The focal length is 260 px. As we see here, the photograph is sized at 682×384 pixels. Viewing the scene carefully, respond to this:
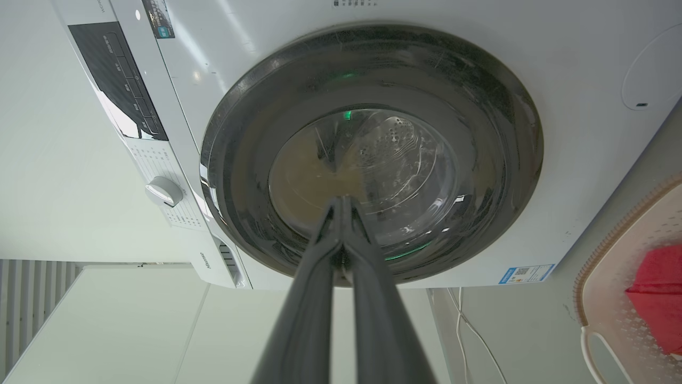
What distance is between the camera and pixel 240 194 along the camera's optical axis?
396mm

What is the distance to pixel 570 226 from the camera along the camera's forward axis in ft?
1.681

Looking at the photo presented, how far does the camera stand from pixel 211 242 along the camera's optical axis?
20.72 inches

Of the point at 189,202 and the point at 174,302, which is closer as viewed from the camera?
the point at 189,202

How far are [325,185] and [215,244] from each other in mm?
263

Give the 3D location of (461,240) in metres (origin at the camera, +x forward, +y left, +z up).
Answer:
(0.483, -0.223, -0.093)

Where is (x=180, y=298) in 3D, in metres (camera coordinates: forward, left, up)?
(1.414, 0.865, -0.591)

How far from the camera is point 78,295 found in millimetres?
1417

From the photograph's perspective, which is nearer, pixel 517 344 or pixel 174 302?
pixel 517 344

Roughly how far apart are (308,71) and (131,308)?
172.3 cm

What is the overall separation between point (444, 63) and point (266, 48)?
197 mm

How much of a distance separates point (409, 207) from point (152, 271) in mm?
1664

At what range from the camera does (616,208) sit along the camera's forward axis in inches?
18.25

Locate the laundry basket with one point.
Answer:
[607,298]

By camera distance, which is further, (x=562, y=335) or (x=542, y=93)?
(x=562, y=335)

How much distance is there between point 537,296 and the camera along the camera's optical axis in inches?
27.05

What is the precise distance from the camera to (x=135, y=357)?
4.012ft

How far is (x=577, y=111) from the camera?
1.147 ft
